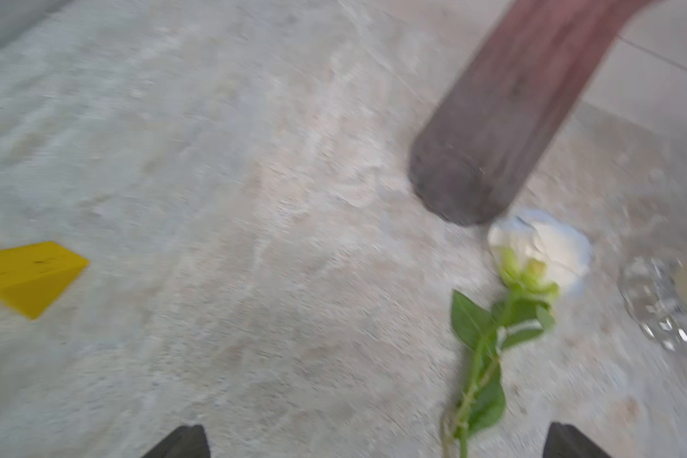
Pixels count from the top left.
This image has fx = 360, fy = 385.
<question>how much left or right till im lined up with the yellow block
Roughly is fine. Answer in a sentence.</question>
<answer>The left-right offset of the yellow block with respect to the end effector is 187 millimetres left.</answer>
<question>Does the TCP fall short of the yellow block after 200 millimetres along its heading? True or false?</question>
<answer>False</answer>
